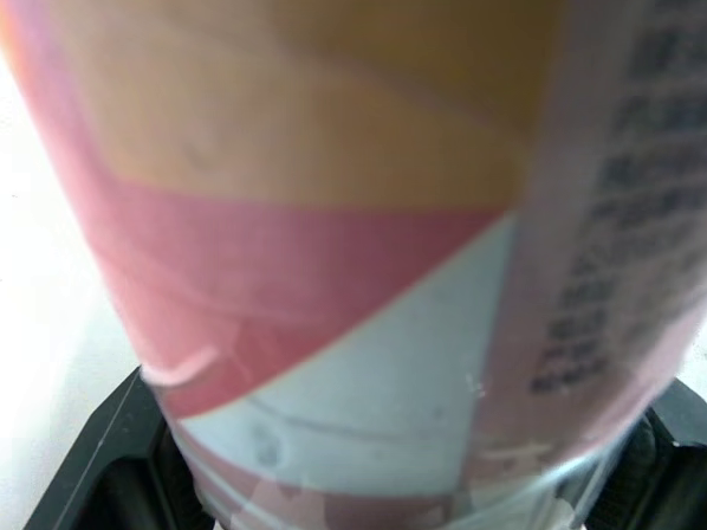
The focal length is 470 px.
### Depth estimate for the spot at pixel (124,135), please. Answer in a sentence.
The camera is 6.1 centimetres from the spot at pixel (124,135).

### Estimate the distance between the camera and the spot at pixel (118,8). Tell me briefly.
About 5.3 centimetres.

### Measure the straight-line distance from the spot at pixel (124,135) to the spot at pixel (471,69). Tell me briefly.
Approximately 4.4 centimetres.

### need distance the spot at pixel (675,224) to the spot at pixel (117,398)
Tell me briefly.
10.2 centimetres or so.

### the depth at the spot at pixel (117,398)? Answer in a sentence.
I'd estimate 6.7 centimetres.

### how far away is the spot at pixel (144,415) from the spot at pixel (118,8)
Tell me briefly.
approx 5.2 centimetres

### Which is farther away in this picture, the spot at pixel (471,69) or the spot at pixel (675,224)? Answer in a sentence.
The spot at pixel (675,224) sits farther back.

